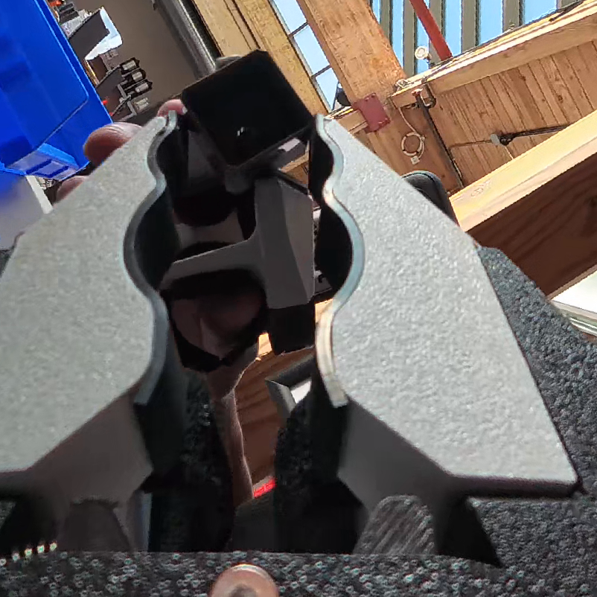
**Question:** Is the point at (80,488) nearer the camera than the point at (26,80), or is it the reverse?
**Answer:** The point at (80,488)

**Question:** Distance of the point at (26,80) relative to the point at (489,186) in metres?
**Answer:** ~0.794 m

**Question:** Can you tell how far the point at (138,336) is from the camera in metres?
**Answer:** ~0.080 m

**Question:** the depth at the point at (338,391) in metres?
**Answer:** ~0.076 m

